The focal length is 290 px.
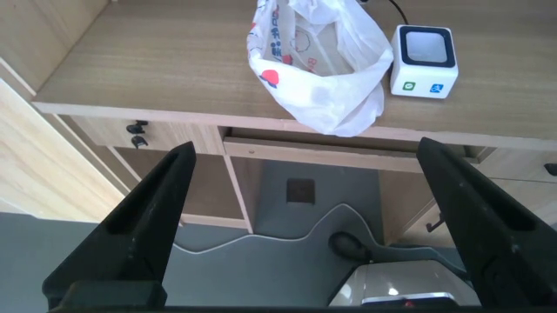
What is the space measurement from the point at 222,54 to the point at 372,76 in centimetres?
29.2

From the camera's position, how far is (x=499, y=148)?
1.627 ft

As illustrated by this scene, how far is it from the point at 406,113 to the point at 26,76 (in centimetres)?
64.9

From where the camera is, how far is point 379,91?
48.0cm

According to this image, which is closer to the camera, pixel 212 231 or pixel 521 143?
pixel 521 143

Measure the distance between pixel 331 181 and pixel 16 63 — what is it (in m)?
1.012

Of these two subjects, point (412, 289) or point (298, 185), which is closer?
point (412, 289)

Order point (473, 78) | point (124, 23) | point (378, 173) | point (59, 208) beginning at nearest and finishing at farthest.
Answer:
point (473, 78) → point (124, 23) → point (59, 208) → point (378, 173)

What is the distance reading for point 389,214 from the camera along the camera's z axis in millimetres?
1015

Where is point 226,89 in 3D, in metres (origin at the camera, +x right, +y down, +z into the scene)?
(-0.093, -0.129, 0.506)

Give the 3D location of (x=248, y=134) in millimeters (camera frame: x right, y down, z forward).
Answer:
(-61, -57, 574)

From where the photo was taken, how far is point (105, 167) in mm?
704

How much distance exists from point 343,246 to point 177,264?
0.608 meters

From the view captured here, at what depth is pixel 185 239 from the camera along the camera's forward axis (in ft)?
3.546

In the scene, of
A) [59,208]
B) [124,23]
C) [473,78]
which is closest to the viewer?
[473,78]

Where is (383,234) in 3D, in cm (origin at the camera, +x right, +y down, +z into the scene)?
(39.0, 26.8, 107.2)

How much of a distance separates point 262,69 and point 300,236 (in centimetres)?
80.0

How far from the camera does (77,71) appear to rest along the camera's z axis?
53.2 cm

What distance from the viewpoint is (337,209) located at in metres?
1.135

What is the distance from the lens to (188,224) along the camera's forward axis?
3.648 ft

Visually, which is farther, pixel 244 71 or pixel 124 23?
pixel 124 23

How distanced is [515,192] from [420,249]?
0.480m

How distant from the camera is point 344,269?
1011mm
